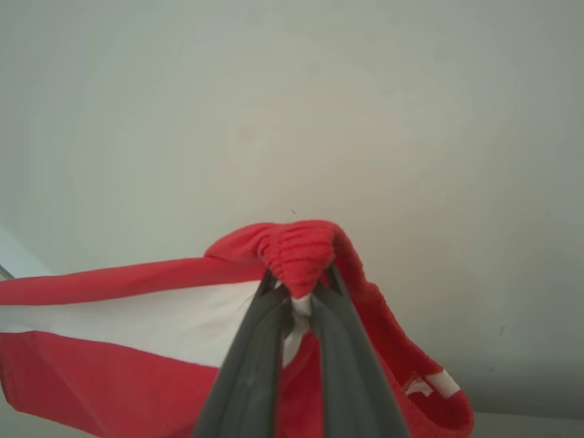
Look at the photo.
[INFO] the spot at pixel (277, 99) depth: 0.259 m.
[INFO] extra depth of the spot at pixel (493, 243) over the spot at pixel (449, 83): 0.055 m.
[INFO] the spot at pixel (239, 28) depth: 0.241 m.
